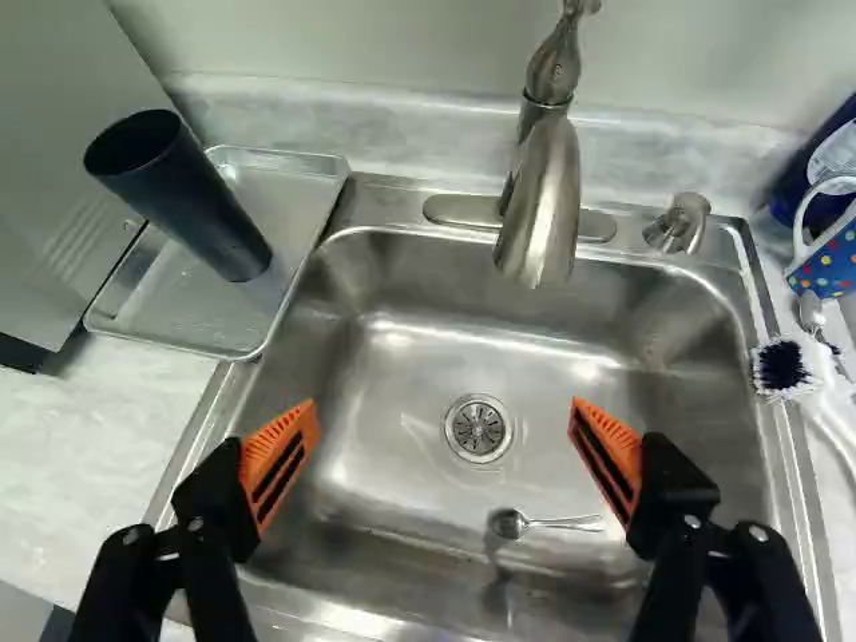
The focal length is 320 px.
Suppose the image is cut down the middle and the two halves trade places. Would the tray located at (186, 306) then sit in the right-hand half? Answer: Yes
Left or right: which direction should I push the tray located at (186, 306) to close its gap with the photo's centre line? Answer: Right
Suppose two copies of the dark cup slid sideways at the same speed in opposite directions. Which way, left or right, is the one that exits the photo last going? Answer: Right
